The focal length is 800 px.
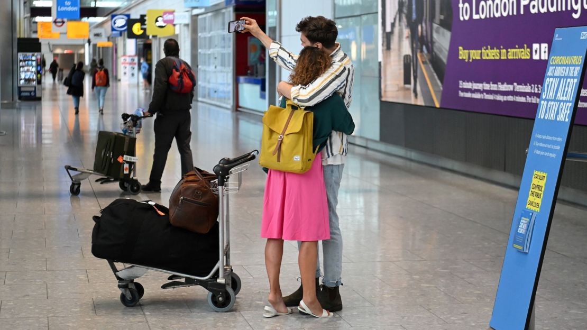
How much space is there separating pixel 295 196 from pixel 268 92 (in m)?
17.0

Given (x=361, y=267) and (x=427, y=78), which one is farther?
(x=427, y=78)

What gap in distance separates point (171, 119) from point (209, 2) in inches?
707

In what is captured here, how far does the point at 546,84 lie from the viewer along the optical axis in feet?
12.4

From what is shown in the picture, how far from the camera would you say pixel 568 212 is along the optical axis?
25.6 feet

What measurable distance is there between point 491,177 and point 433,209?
225cm

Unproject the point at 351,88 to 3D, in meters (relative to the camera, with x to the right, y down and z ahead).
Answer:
(0.33, -0.43, 4.49)

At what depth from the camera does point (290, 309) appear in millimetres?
4539

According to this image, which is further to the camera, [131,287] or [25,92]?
[25,92]

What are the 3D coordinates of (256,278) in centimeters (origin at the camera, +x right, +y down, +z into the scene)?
(-24, 75, 525)

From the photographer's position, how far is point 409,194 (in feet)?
29.0

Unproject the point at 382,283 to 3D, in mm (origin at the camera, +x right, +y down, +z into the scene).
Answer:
(575, 768, 5172)

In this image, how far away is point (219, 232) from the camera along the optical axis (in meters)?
4.39

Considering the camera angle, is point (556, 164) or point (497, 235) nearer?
point (556, 164)

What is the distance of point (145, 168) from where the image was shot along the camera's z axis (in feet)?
35.4

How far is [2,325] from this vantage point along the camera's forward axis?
4.17 m

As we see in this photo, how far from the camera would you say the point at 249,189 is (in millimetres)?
9234

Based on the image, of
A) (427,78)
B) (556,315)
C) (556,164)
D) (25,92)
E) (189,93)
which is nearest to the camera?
(556,164)

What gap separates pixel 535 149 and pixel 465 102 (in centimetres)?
661

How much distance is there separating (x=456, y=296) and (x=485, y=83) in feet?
17.4

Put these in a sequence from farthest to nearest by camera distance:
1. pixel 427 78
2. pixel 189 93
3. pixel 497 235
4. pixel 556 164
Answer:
pixel 427 78 > pixel 189 93 > pixel 497 235 > pixel 556 164

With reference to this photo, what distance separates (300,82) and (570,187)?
4923 millimetres

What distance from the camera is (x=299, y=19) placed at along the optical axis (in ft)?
57.1
